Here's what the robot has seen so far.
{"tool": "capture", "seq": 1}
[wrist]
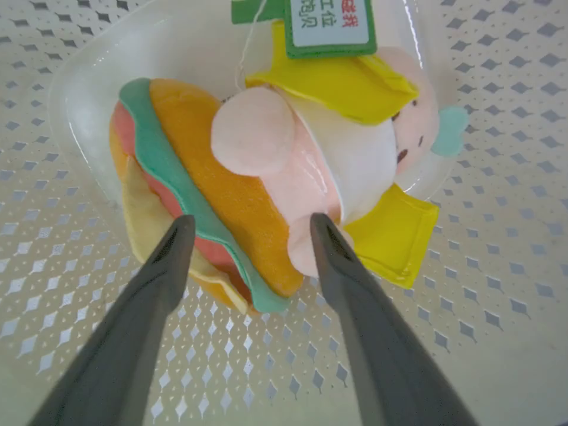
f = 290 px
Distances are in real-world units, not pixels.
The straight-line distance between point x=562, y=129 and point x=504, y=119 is 3 centimeters.
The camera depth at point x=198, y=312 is 20 centimeters.
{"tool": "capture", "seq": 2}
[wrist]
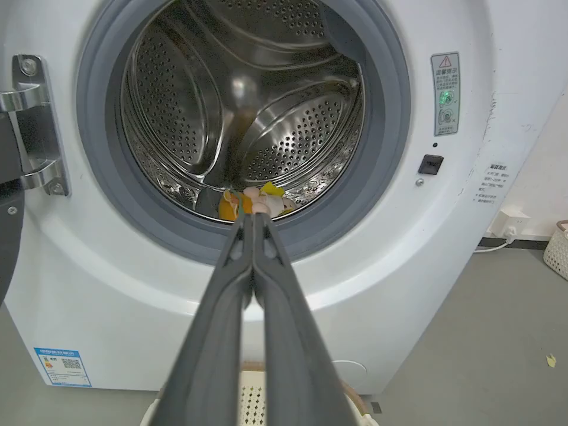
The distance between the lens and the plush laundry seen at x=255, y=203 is 56 centimeters.
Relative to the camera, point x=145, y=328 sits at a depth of 40 centimeters.
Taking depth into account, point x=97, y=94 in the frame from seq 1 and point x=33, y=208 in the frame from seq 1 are 8 centimeters apart.
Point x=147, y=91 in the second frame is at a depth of 61 centimeters.
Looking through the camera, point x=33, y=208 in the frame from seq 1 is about 15 centimeters away.
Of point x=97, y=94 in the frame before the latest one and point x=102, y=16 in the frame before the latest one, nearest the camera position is point x=102, y=16 in the frame before the latest one.
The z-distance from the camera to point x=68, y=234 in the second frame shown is 32 centimeters.
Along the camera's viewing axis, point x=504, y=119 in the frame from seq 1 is 16 centimeters out.
